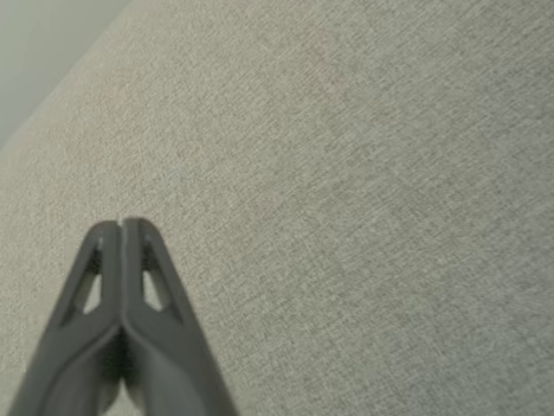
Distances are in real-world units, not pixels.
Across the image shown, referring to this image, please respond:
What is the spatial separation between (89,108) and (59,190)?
67 millimetres

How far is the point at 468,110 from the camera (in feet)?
0.706

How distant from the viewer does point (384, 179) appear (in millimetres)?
222

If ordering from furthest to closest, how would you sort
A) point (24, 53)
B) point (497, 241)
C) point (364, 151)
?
1. point (24, 53)
2. point (364, 151)
3. point (497, 241)

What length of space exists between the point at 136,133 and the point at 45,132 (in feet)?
0.482

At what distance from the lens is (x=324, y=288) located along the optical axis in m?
0.218

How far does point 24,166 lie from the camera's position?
43.1 cm

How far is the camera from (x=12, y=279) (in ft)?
1.157

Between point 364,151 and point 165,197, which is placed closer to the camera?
point 364,151

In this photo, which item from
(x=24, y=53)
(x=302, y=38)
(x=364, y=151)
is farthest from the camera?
(x=24, y=53)

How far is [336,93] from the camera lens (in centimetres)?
25.0

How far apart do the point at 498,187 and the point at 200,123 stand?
14.4 centimetres

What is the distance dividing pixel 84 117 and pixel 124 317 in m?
0.341

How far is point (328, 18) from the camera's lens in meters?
0.272

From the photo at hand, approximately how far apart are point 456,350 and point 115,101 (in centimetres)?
26.2

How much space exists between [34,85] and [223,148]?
679 mm

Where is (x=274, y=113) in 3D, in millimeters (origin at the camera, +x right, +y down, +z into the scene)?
(-2, -42, 267)

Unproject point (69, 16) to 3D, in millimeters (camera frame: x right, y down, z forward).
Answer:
(-290, -277, 789)

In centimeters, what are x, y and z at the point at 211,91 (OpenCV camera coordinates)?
(-3.3, -6.0, 30.3)

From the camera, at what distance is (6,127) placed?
0.873 metres

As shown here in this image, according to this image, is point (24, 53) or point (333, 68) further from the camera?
point (24, 53)

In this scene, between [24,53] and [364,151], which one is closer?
[364,151]

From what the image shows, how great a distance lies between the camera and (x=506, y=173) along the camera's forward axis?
0.658 ft
